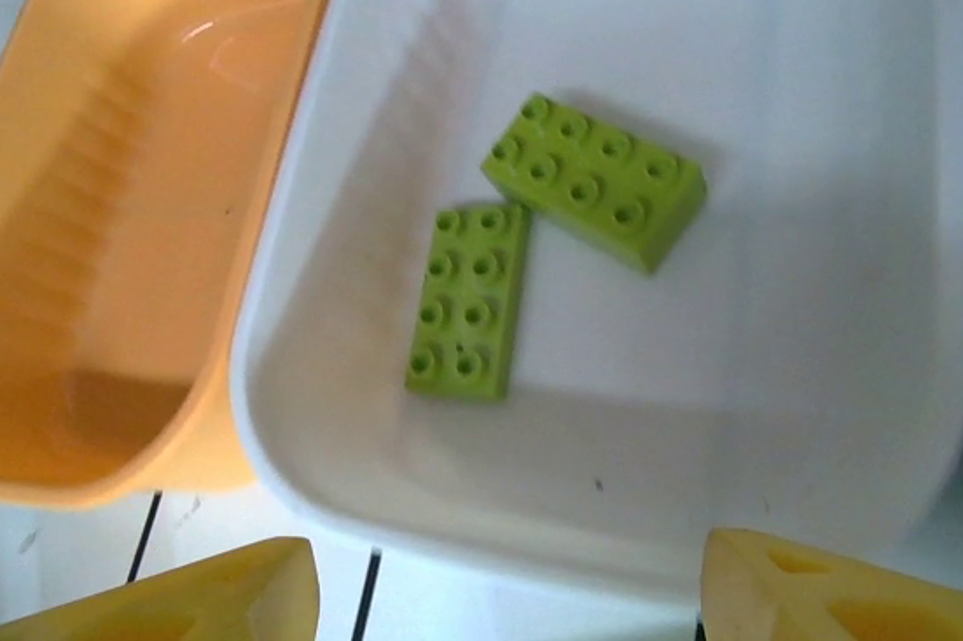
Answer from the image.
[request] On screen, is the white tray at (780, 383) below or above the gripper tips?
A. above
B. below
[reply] A
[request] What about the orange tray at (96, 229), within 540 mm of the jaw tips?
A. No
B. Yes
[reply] B
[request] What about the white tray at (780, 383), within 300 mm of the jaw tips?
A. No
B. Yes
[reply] B
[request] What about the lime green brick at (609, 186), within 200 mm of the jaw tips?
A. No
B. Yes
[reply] B
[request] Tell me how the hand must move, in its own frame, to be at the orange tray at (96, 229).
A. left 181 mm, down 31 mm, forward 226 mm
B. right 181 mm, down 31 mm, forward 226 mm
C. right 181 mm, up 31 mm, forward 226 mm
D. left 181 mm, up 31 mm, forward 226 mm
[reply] A
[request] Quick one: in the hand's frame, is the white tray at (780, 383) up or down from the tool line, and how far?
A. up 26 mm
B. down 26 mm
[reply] B
